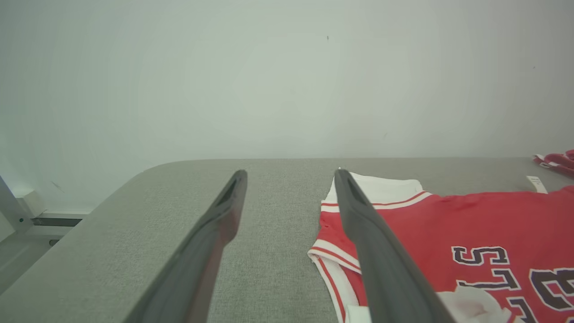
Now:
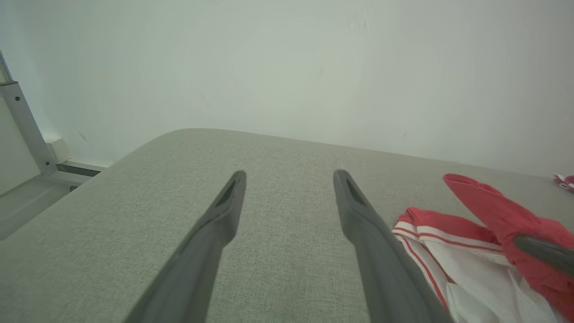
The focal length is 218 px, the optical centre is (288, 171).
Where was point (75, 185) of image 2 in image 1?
[55, 238]
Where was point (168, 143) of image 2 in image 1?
[144, 182]
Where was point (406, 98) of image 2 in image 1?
[380, 97]
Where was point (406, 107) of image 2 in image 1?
[381, 106]
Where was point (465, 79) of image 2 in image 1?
[433, 70]
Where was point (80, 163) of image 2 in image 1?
[58, 213]
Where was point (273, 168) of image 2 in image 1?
[258, 193]
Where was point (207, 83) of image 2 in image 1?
[178, 112]
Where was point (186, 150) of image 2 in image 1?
[164, 187]
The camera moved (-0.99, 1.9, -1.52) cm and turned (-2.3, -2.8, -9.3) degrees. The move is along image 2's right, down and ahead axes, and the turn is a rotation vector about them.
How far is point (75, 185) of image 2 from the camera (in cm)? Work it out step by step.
Same point in image 1: (55, 238)
Lens distortion: too large to triangulate
Estimated depth ≈ 70.6 cm
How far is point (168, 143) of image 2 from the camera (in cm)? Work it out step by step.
Same point in image 1: (144, 182)
Lens distortion: small
Corrected for the turn = (144, 182) rotated by (2.3, 2.8, 9.3) degrees = (159, 151)
Disparity in x = 159 - 168 = -9 px, too small to triangulate
Estimated depth ≈ 42.2 cm
